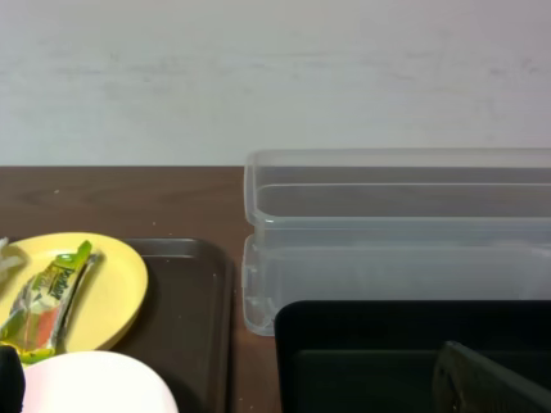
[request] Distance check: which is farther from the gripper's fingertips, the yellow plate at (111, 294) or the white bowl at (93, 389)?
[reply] yellow plate
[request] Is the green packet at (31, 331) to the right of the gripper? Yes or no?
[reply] no
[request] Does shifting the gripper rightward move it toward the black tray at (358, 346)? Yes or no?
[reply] yes
